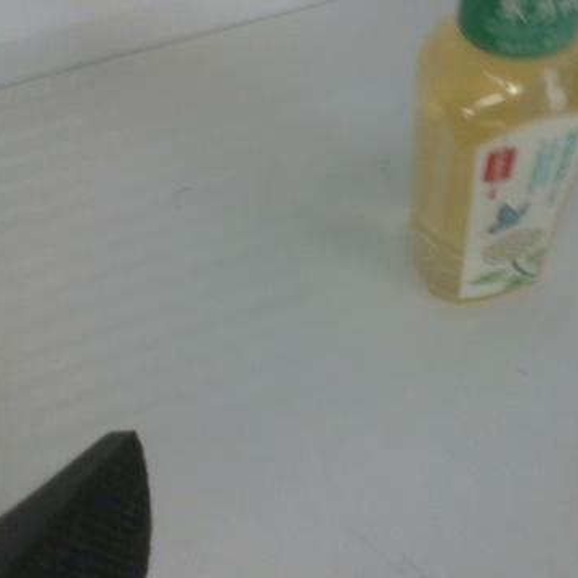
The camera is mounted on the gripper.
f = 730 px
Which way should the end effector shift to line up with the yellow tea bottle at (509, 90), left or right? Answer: Right
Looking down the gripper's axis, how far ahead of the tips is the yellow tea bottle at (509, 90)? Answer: ~13.4 centimetres
